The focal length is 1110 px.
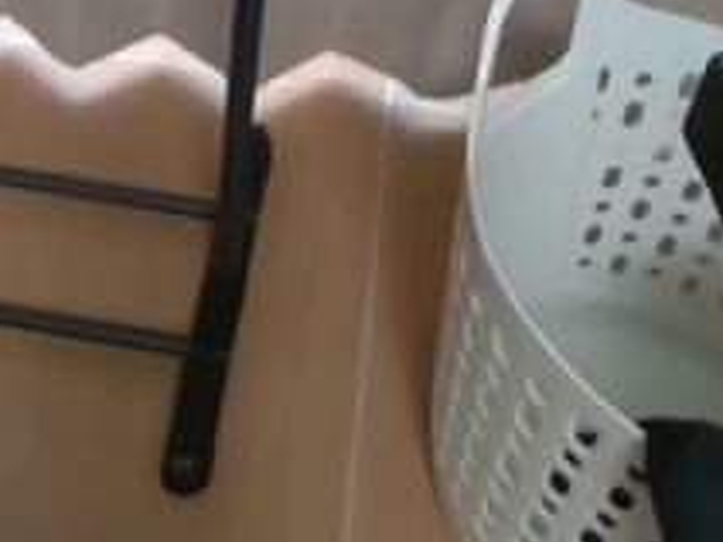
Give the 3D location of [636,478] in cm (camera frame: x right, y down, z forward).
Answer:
(14.7, 11.1, 64.7)

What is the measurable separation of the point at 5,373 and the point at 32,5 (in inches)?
16.00

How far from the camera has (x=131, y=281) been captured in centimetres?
102.9

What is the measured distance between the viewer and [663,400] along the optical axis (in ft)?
3.344

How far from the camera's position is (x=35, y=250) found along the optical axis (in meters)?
1.035

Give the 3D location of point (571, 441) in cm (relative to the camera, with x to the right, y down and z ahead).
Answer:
(11.8, 9.5, 67.2)

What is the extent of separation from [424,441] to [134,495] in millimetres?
248

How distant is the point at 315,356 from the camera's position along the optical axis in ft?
3.315

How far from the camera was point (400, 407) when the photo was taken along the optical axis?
995mm

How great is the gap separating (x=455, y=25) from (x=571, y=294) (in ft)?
0.962

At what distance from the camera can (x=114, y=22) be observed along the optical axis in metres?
1.144

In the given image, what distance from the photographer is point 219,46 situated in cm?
116.4

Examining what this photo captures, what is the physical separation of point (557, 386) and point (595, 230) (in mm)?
363

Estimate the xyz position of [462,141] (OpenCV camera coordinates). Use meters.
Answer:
(0.107, -0.141, 1.212)

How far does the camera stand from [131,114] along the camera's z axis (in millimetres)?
1168

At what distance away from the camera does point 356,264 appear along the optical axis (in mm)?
1083
